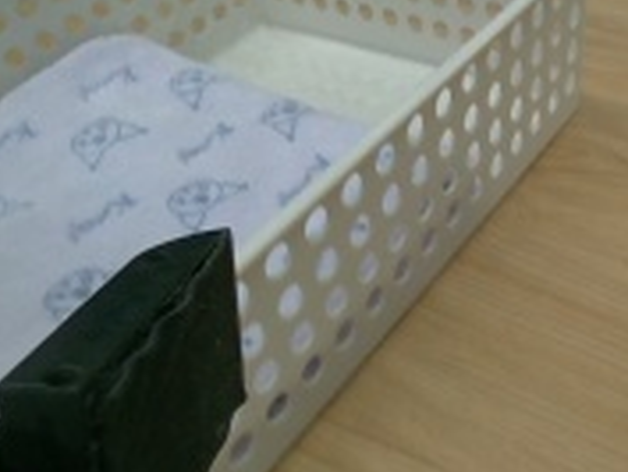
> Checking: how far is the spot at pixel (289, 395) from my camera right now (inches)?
8.7
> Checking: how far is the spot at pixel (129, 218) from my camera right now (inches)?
11.2
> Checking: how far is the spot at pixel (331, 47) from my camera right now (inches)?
15.7
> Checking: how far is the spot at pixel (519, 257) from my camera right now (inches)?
10.5
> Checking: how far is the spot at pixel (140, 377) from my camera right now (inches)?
2.9
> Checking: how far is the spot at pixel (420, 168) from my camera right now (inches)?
9.2
